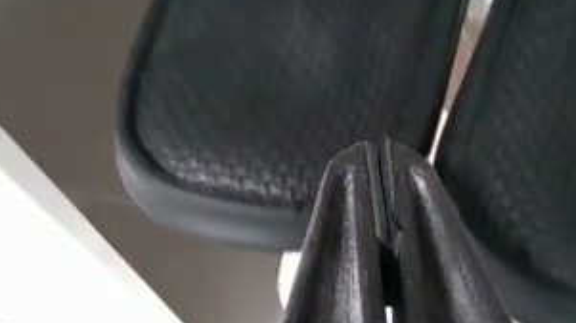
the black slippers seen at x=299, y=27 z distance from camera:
16.6 cm
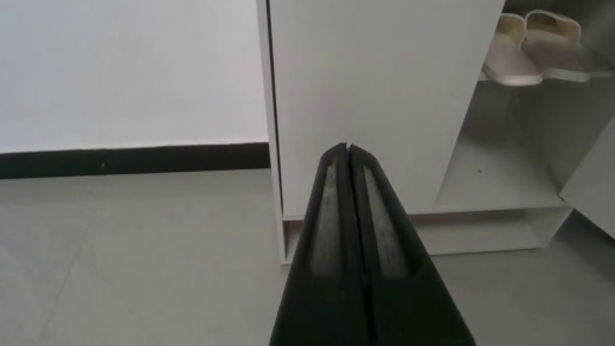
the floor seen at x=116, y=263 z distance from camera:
75.4 cm
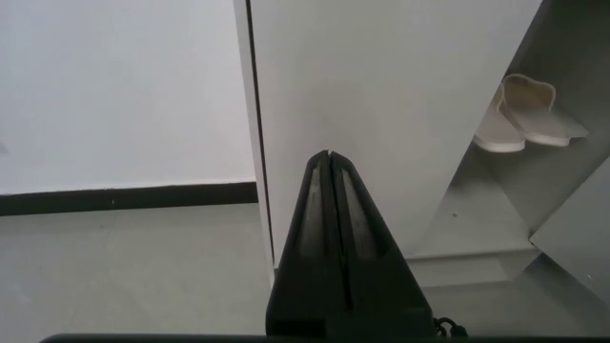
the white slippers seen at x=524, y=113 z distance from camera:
48.1 cm
